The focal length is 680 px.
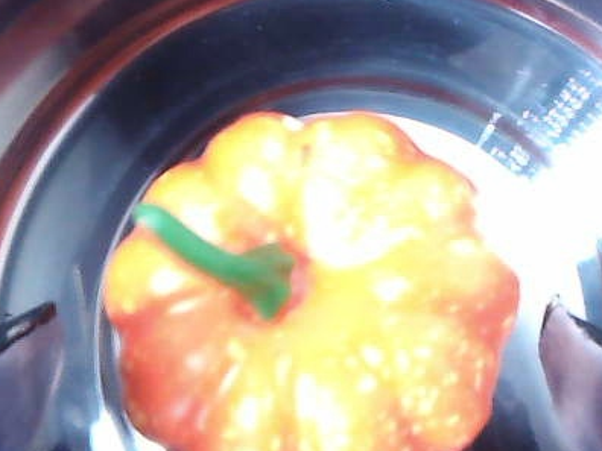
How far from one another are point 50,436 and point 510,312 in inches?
4.33

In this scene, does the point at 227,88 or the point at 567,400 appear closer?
the point at 567,400

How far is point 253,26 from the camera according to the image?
175mm

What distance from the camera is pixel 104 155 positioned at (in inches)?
7.07

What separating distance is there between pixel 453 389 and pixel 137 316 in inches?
2.13

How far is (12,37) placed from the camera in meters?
0.151

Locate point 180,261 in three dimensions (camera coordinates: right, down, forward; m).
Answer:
(-0.020, 0.006, 0.115)

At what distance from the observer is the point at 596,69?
16.7 centimetres

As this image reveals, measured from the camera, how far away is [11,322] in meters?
0.118

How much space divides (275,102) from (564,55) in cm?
7.6

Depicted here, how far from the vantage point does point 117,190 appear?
18.3cm

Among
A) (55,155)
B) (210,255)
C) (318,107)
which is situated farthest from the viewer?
(318,107)

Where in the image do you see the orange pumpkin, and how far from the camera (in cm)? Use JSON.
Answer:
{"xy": [315, 313], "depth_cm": 11.4}

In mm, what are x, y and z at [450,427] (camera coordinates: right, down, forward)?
(24, 32, 111)

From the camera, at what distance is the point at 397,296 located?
114 mm

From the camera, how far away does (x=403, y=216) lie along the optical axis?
0.388 feet

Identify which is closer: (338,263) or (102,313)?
(338,263)

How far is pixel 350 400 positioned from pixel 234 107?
0.340 feet
